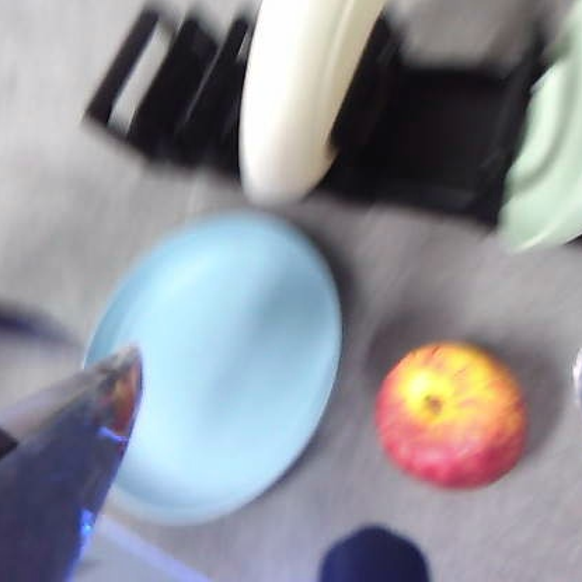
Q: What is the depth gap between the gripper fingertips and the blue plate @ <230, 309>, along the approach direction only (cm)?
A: 28.3 cm forward.
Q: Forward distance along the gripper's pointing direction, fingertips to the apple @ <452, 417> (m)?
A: The apple @ <452, 417>: 0.133 m.
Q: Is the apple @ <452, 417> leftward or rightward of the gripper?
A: I'm going with right.
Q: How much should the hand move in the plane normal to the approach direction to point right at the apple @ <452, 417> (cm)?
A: You'd move 4.2 cm right and 11.2 cm down.
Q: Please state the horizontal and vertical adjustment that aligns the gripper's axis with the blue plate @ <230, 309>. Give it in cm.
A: Shift 9.4 cm left and 13.2 cm down.
